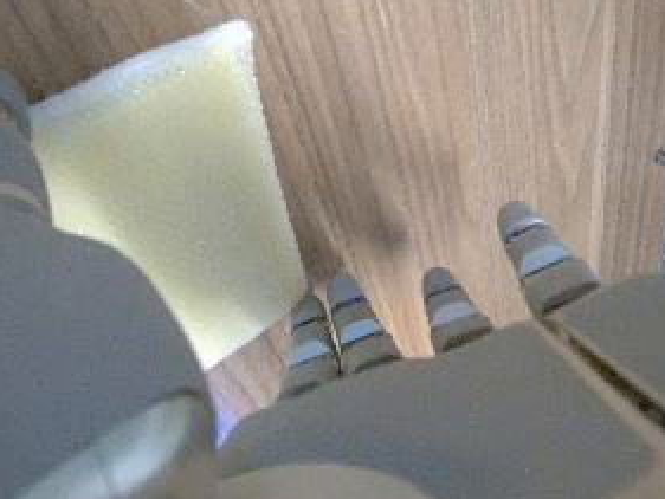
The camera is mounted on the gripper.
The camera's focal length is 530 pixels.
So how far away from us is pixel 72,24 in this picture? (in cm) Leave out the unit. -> 13.4
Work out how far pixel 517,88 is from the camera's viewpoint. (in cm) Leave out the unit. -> 24.0
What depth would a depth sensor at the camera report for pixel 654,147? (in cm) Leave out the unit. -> 32.7
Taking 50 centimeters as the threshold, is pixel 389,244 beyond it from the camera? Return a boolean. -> false
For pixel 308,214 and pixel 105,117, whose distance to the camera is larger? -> pixel 308,214
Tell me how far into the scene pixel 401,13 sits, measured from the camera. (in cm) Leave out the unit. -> 18.8
